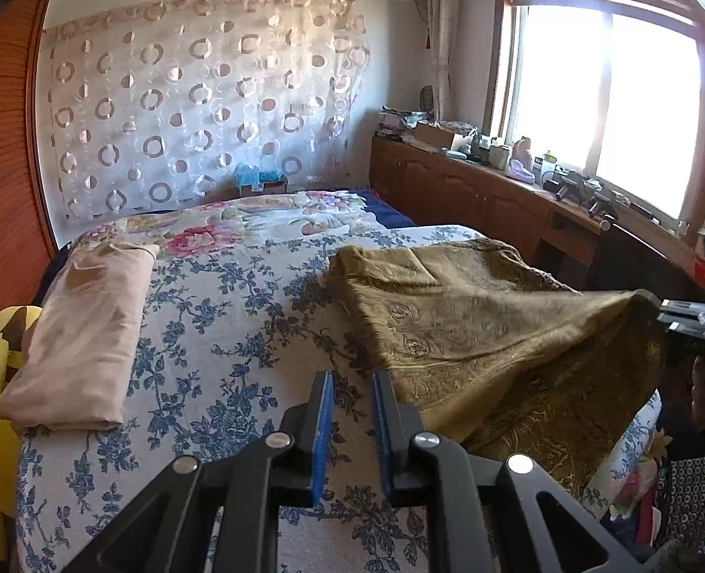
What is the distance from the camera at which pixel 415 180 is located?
1.883 m

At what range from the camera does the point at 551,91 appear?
1275 mm

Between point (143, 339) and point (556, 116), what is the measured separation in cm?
208.5

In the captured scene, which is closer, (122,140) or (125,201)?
(122,140)

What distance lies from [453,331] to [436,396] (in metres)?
0.082

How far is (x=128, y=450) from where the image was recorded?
156 millimetres

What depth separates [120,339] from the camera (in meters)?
0.218

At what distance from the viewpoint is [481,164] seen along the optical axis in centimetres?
158.8

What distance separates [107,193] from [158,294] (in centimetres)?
187.2

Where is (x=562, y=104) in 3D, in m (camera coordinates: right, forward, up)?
(1.236, 1.245, 1.102)

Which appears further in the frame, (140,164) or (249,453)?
(140,164)

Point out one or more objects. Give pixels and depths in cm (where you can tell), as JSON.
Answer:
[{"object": "window", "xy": [600, 96]}, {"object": "circle-patterned curtain", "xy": [196, 106], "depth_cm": 148.4}, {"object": "cluttered wooden cabinet", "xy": [480, 191], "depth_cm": 144.5}, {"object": "floral bedspread", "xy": [216, 330], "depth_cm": 27.4}, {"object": "folded beige cloth", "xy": [82, 335]}]

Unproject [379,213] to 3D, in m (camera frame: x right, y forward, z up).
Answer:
(0.121, 1.342, 0.328)

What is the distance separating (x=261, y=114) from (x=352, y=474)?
6.821 ft

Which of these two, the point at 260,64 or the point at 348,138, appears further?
the point at 348,138

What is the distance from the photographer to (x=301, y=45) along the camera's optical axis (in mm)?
1531

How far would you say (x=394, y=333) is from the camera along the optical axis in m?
0.255

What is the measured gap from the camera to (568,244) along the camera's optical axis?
1077 millimetres
